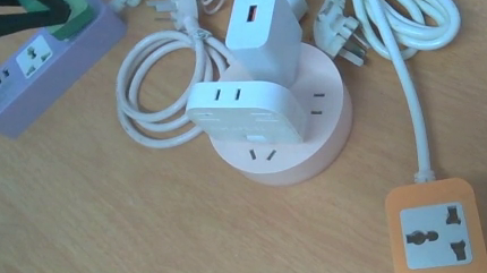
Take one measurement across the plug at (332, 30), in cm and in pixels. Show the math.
Physical size ≈ 3.1 cm
Opposite edges: (313, 39), (356, 21)
Size in the image = √((356 − 313)² + (39 − 21)²) = 47 px
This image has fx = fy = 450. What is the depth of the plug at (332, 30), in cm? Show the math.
Distance = focal length × physical size ÷ size in the image = 450 × 3.1 ÷ 47 = 29.7 cm
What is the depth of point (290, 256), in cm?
29.6
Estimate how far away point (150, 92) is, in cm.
38.4
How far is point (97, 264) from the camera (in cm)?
34.6
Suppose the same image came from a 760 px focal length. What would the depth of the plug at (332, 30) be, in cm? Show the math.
Distance = focal length × physical size ÷ size in the image = 760 × 3.1 ÷ 47 = 50.1 cm
